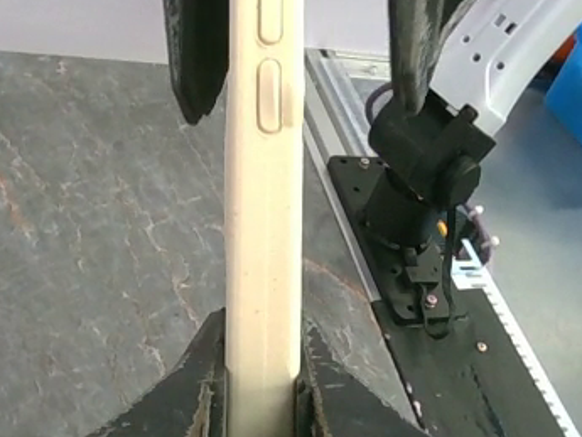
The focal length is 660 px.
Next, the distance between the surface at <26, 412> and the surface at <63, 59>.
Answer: 39.7 cm
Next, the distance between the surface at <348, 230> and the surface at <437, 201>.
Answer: 10.5 cm
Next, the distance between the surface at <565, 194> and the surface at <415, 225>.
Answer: 26.9 cm
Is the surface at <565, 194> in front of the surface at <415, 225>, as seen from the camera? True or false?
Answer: false
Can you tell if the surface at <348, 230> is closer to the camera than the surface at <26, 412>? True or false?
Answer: false
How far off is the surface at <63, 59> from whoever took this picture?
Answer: 67.2 cm
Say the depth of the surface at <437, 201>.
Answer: 51.8 cm
